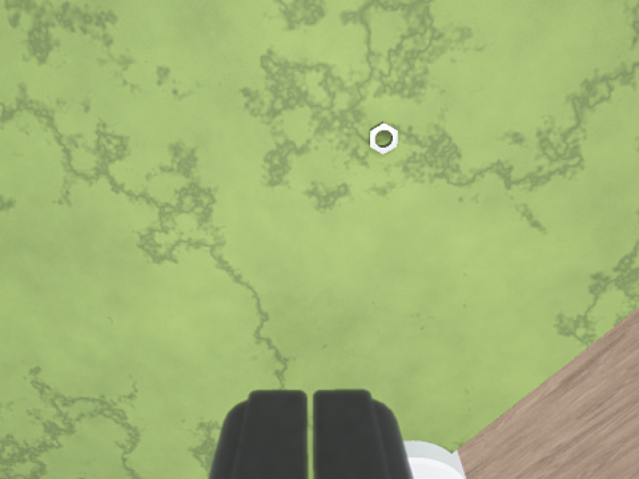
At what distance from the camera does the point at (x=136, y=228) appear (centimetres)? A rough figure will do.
About 33 centimetres
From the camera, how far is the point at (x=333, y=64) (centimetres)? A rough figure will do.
About 29 centimetres
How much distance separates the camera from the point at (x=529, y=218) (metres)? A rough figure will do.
About 0.32 metres
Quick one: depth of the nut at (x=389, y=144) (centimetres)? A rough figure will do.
About 30 centimetres
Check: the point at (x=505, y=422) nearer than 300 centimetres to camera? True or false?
True
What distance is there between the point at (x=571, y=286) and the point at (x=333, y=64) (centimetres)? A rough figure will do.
About 22 centimetres
